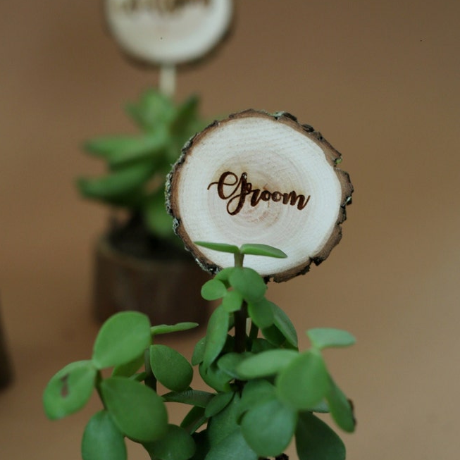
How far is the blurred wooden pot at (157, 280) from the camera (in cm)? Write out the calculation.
Endpoints: (92, 277), (207, 277)
Physical size ~ 4.6 cm
Size in the image = 207 - 92 = 115 px
Focal length ~ 1690 px
Depth = focal length * physical size / size in the image = 1690 * 4.6 / 115 = 67.6 cm
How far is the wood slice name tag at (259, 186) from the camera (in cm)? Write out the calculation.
Endpoints: (165, 196), (352, 196)
Physical size ~ 5.0 cm
Size in the image = 352 - 165 = 187 px
Depth = focal length * physical size / size in the image = 1690 * 5.0 / 187 = 45.2 cm
